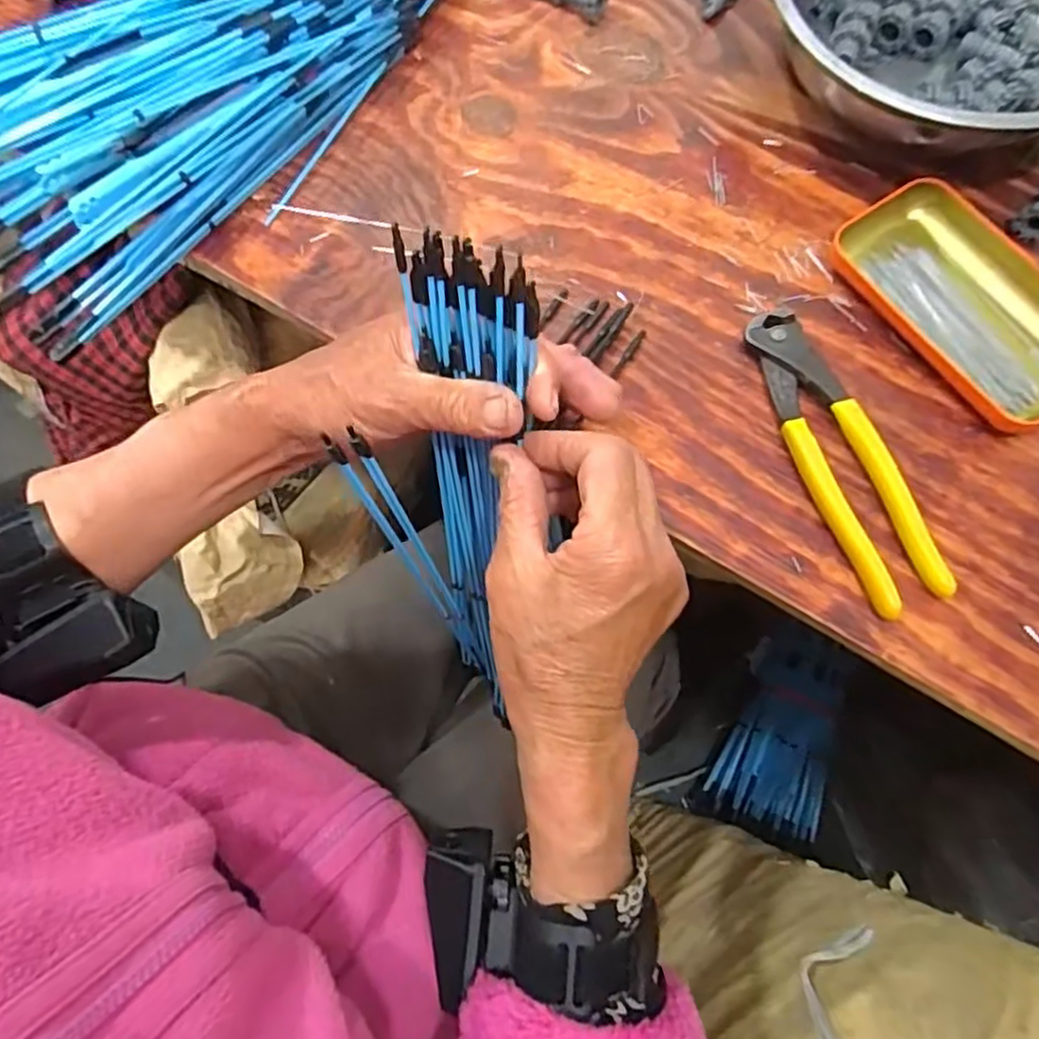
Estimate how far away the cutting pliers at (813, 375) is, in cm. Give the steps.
Edge pixels: (773, 308), (936, 597)
True span parallel to the image plane ~ 16.7 cm
Span in pixels = sqrt((936 - 773)**2 + (597 - 308)**2) = 332 px
Focal length ~ 720 px
Depth = focal length * true span / span in pixels = 720 * 16.7 / 332 = 36.2 cm
